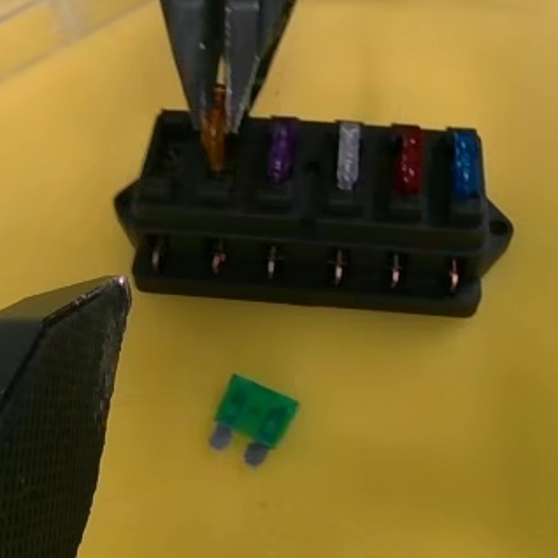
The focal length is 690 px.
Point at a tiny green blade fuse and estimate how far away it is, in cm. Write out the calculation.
Pixel: (251, 411)
Opposite edges: (218, 407), (283, 437)
Size in pixels = sqrt((283 - 218)^2 + (437 - 407)^2) = 72 px
Actual size ≈ 1.8 cm
Distance = focal length * actual size / size in pixels = 690 * 1.8 / 72 = 17.2 cm
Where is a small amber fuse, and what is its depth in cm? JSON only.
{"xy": [213, 141], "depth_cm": 17.1}
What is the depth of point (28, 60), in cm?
24.9
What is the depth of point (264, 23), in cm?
16.3
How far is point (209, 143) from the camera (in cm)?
17.2
